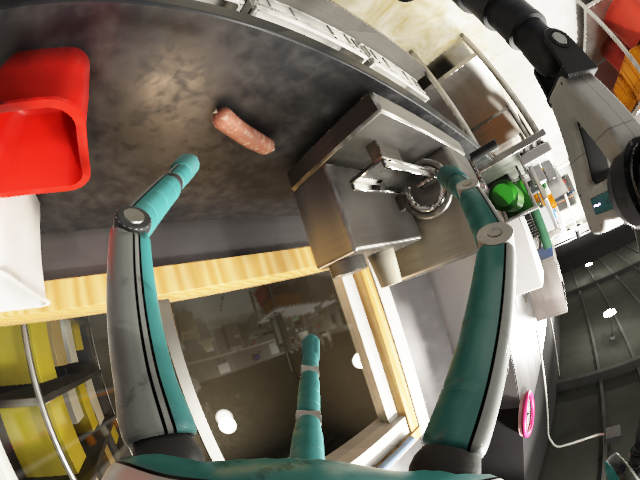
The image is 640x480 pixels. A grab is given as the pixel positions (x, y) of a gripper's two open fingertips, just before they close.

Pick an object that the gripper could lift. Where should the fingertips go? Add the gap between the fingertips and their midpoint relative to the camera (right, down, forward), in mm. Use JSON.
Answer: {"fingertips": [[207, 127], [257, 113]], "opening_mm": 90, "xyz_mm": [-152, -207, 412]}

